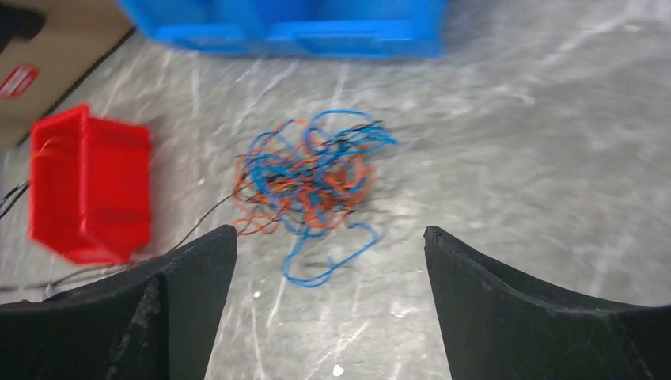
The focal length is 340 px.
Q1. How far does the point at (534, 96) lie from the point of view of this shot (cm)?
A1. Maybe 24.2 cm.

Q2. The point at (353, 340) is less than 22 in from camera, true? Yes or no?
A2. Yes

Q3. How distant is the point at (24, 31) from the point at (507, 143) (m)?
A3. approx 0.489 m

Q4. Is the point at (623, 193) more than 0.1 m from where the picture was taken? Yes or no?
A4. Yes

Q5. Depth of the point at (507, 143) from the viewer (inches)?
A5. 9.7 in, roughly.

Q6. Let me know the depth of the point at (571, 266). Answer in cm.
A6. About 22.5 cm.

